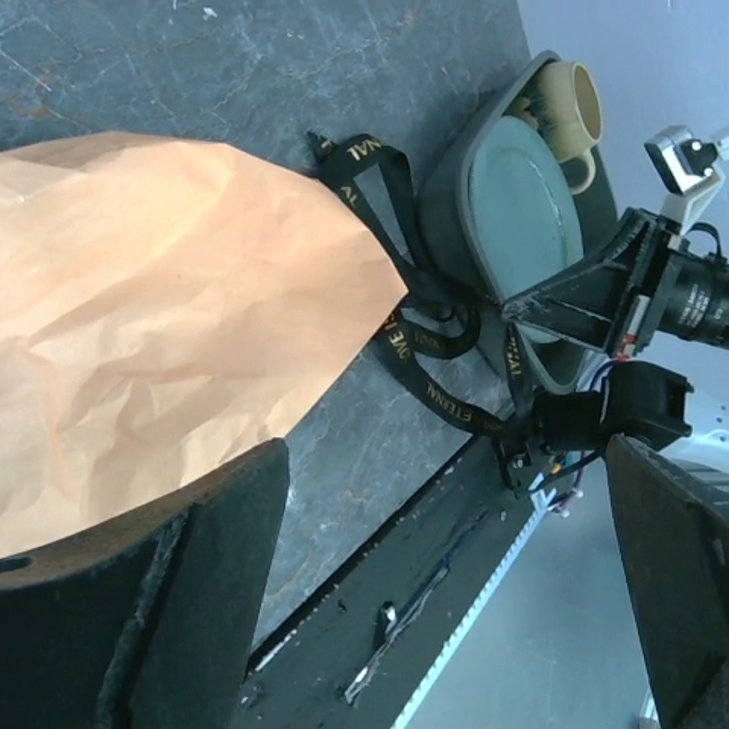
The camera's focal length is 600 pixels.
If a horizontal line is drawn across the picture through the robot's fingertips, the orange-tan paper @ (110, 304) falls above it.
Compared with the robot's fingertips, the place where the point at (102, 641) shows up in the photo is lower.
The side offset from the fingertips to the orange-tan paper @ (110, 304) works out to 13.0 centimetres to the left.
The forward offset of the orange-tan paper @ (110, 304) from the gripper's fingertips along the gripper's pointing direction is 8.3 centimetres.
